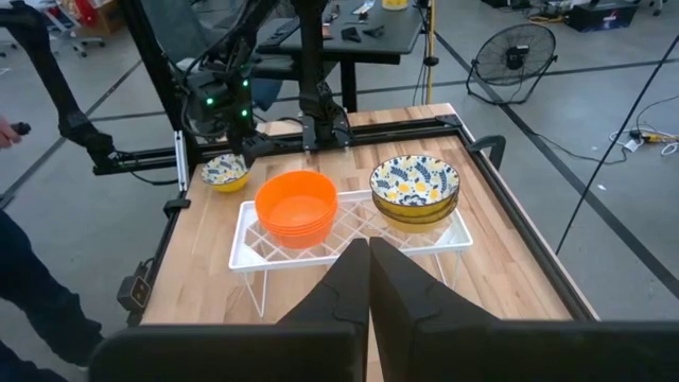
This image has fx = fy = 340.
1. Estimate, in the real 3D scene, the distance from pixel x=628, y=309 to pixel x=225, y=104.
5.6 feet.
2. Which object lies further away from the lens, pixel x=225, y=104 or pixel x=628, y=309?
Pixel x=628, y=309.
3. What is the distance between pixel x=672, y=152 and pixel x=466, y=114, measured point to point?
4.1 feet.
4. What's the camera depth reading for pixel x=397, y=188?
1.7 feet.
5. For pixel x=451, y=129 and pixel x=672, y=152, which is farther from the camera?
Pixel x=672, y=152.
6. How far is pixel x=422, y=84 away from pixel x=397, y=188?
9.0 feet.
